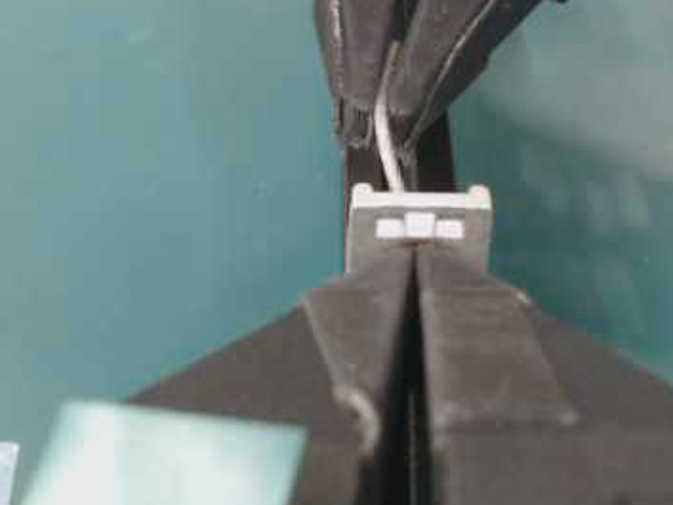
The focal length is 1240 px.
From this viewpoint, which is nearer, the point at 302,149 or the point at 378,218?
the point at 378,218

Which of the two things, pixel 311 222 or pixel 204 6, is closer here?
pixel 311 222

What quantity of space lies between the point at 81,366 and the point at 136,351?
10 mm

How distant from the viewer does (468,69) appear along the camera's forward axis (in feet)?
0.55

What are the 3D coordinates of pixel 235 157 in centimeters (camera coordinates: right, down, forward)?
(-2.2, -2.1, 26.9)

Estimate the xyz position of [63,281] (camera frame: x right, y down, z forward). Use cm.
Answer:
(-5.2, 0.5, 24.2)

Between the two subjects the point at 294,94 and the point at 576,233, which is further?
the point at 294,94

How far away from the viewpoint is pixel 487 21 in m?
0.16

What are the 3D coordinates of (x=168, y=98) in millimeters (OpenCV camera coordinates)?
(-38, -35, 284)

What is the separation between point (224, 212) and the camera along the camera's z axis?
25.6cm

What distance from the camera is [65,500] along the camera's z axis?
0.232 ft

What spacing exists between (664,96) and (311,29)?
0.286ft

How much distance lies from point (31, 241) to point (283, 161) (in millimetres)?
55

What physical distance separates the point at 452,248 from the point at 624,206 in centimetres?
9.5

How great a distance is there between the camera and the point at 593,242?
0.25 metres

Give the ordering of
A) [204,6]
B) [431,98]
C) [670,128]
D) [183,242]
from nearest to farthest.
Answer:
[431,98] < [183,242] < [670,128] < [204,6]

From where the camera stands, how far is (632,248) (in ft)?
0.83

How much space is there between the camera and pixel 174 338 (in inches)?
9.09

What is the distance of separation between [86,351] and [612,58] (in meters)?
0.15

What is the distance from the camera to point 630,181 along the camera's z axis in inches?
10.53

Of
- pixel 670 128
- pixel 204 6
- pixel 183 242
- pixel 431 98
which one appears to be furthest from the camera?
pixel 204 6

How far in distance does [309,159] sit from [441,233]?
9.5 cm

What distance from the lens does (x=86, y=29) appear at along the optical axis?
30.4 centimetres
